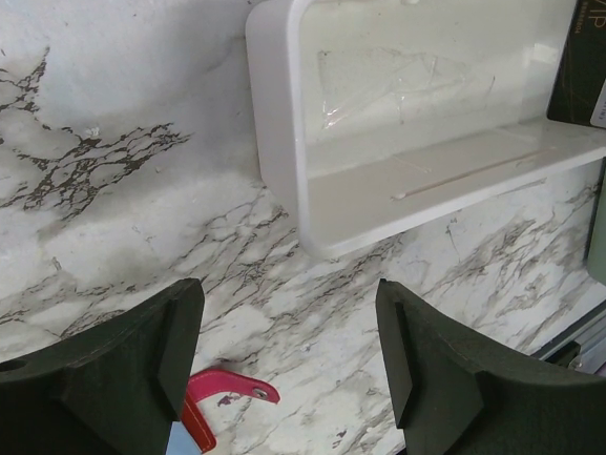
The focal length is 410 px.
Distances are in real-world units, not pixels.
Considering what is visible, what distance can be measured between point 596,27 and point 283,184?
240 mm

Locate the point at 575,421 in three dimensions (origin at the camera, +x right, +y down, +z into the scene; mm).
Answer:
(31, 22, 46)

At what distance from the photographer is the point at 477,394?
65 millimetres

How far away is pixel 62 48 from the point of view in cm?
14.7

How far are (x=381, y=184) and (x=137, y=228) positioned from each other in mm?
119

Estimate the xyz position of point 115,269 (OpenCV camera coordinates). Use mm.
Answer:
(-87, 19, 190)

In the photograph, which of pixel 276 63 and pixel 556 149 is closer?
pixel 276 63

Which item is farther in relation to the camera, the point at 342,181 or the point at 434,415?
the point at 342,181

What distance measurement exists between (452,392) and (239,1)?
0.163 m

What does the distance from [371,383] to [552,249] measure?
0.728ft

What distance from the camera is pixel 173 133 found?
178mm

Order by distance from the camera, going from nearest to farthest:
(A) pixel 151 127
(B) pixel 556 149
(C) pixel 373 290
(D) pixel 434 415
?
(D) pixel 434 415
(A) pixel 151 127
(B) pixel 556 149
(C) pixel 373 290

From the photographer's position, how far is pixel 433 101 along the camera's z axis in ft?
0.791

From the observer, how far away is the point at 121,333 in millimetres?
92

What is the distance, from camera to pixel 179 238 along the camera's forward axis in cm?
19.9

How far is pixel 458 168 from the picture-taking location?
0.222 m

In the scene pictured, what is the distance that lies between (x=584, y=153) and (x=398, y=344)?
0.617 ft

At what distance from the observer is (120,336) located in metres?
0.089

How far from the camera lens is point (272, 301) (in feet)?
0.803

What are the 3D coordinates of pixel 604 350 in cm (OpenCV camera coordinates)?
(45.4, 18.5, 60.4)

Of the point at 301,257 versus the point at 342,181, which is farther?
the point at 301,257

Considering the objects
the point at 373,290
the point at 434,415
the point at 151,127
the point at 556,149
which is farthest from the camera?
the point at 373,290

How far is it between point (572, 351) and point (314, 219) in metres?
0.519
